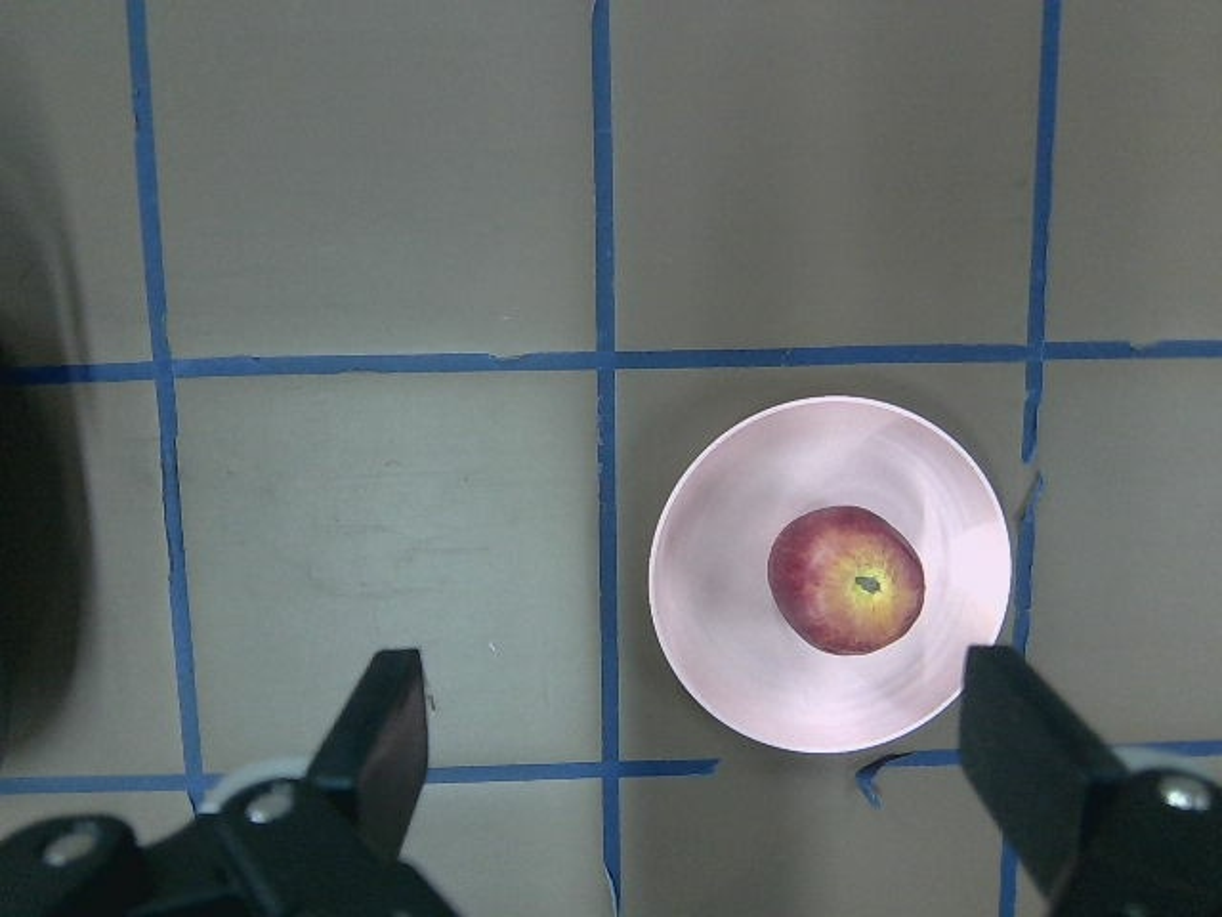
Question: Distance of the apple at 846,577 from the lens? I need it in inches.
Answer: 17 in.

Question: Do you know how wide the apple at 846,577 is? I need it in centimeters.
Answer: 7 cm.

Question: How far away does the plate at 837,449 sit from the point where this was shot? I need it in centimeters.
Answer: 49 cm.

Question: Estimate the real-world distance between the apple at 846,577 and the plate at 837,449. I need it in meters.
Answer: 0.09 m.

